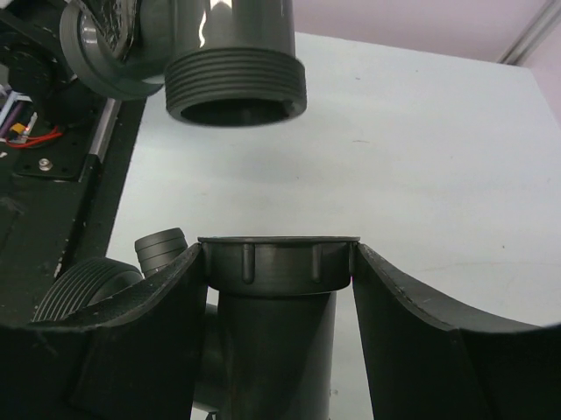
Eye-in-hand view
1. What is the depth value of pixel (298, 300)?
127 millimetres
2. What distance separates pixel (399, 394) from pixel (548, 194)?
596 millimetres
3. Nearer to camera: pixel (548, 194), or pixel (196, 310)?
pixel (196, 310)
4. Depth-wise, pixel (354, 86) or pixel (422, 323): which comes first?
pixel (422, 323)
